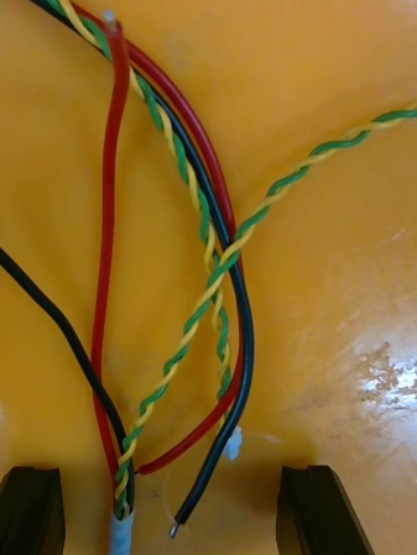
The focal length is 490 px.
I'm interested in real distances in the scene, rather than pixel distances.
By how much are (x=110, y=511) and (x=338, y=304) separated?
0.064m

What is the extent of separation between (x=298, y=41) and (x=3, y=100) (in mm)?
45

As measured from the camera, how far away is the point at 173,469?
103mm

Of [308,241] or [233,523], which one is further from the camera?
[233,523]

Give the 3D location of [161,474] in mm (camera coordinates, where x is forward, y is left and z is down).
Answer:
(103, 10, 40)

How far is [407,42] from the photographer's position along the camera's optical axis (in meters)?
0.074

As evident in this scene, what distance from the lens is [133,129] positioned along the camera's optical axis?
0.074 metres

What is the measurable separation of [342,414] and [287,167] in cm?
5.2

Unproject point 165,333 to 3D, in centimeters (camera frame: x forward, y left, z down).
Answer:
(8.9, 0.8, 1.0)

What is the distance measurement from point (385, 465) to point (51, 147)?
0.093 m

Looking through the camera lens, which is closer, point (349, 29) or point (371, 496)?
point (349, 29)

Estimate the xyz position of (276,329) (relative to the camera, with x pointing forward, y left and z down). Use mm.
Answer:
(92, -12, 9)

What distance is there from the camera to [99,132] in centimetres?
7.4

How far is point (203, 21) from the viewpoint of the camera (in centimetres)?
6.9

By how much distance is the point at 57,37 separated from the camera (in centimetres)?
6.7

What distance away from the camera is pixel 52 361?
3.51 inches

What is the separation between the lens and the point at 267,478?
0.350ft

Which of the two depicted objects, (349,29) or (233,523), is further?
(233,523)

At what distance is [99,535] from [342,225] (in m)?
0.084

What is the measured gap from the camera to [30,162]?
0.074 m
